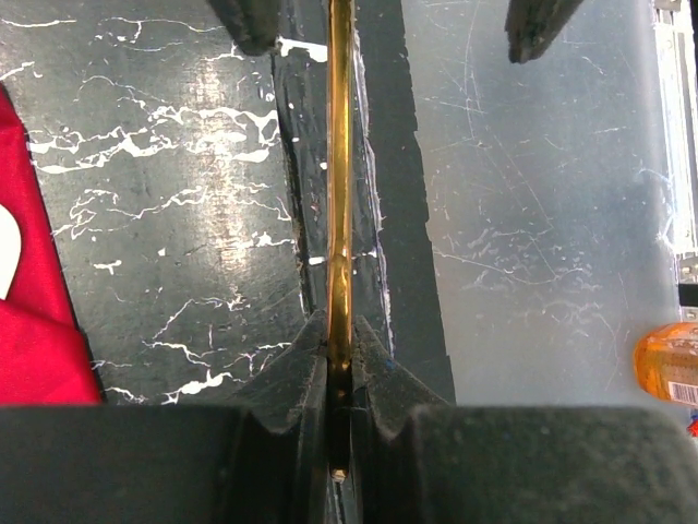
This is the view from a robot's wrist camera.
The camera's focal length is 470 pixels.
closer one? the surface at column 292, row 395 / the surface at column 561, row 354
the surface at column 292, row 395
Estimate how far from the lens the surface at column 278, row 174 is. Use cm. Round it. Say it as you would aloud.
thirty-six centimetres
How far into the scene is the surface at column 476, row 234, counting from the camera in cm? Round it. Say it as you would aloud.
forty-five centimetres
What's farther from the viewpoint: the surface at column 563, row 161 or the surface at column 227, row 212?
the surface at column 563, row 161
